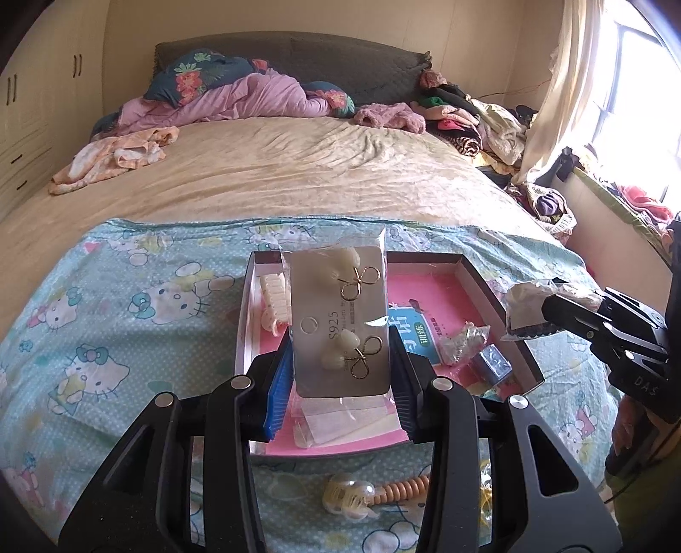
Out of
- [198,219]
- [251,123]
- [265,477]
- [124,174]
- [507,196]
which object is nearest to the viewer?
[265,477]

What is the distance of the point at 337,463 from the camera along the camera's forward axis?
0.565ft

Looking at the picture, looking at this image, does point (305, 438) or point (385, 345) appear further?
point (305, 438)

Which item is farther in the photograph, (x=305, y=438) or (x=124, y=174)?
(x=124, y=174)

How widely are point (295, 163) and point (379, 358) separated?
65.0 cm

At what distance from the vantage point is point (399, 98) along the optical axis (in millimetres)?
1639

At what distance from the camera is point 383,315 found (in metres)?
0.103

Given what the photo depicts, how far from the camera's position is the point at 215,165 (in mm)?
591

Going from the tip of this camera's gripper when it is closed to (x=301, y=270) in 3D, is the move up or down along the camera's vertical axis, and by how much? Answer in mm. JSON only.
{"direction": "up", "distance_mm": 35}

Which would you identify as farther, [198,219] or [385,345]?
[198,219]

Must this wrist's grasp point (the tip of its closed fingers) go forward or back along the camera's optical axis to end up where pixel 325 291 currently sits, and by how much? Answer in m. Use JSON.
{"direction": "back", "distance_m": 0.028}

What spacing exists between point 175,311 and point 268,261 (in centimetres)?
12.7

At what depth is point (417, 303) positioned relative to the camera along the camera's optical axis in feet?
1.062

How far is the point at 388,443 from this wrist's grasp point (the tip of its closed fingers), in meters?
0.129

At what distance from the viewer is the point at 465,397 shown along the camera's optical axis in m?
0.067

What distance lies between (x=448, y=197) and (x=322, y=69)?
5.035ft

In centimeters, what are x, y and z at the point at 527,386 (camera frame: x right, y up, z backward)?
(21.7, -13.3, -22.4)

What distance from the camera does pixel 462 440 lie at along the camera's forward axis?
5.1 centimetres

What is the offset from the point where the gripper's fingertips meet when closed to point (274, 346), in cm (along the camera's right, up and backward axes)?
(-6.5, -3.9, -11.8)

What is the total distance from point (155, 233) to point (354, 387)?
41.3 centimetres

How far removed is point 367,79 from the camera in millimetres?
1536

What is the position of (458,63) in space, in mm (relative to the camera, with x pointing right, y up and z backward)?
(1049, 1845, -1599)

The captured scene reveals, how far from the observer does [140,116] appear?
78.5 centimetres

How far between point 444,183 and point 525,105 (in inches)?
71.14

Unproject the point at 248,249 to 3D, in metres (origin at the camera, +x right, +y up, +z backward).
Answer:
(-0.128, 0.030, -0.350)

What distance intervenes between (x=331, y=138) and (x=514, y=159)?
1.297 metres

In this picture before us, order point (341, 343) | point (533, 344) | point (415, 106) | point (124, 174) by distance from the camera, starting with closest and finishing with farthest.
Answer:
1. point (341, 343)
2. point (533, 344)
3. point (124, 174)
4. point (415, 106)
